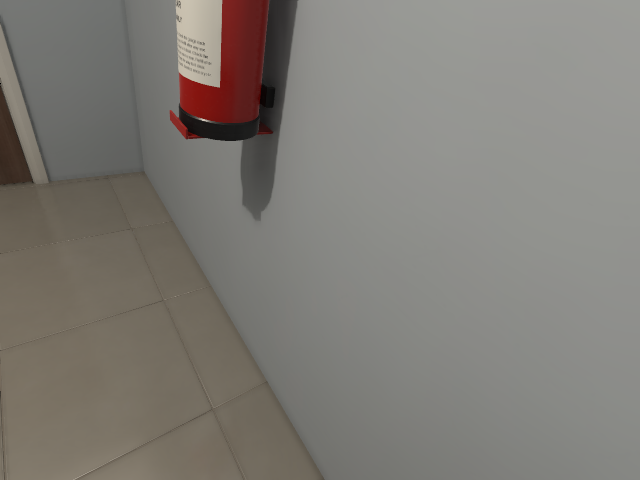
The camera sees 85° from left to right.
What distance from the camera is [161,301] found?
1.25m

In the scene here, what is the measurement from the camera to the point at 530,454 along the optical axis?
1.371 ft

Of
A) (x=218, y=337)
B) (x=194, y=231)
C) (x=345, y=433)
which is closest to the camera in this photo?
(x=345, y=433)

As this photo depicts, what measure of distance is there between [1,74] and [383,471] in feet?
6.08

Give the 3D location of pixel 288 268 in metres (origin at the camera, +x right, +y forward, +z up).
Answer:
(-0.073, 0.806, -0.066)

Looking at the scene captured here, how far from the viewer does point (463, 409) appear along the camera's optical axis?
485 millimetres

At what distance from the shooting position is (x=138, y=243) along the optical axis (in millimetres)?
1454

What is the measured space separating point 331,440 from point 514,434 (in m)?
0.51

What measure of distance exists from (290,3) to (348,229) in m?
0.39

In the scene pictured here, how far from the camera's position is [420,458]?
58.3cm

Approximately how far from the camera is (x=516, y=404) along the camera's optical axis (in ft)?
1.37

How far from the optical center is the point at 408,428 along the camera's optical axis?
1.936 feet

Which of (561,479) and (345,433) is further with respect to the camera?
(345,433)

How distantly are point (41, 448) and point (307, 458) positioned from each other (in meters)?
0.66

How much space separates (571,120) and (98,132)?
1.90 metres

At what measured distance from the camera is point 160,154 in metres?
1.52

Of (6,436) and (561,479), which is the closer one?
(561,479)

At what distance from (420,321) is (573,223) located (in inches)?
9.71

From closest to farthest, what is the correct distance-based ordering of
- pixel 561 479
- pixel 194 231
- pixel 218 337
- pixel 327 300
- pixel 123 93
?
pixel 561 479 < pixel 327 300 < pixel 218 337 < pixel 194 231 < pixel 123 93

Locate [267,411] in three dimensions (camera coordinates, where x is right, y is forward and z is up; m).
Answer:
(-0.154, 1.020, -0.504)

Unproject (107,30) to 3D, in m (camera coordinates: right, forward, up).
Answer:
(-0.885, 1.445, 0.872)

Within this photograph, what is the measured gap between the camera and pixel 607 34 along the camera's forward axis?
27.9cm
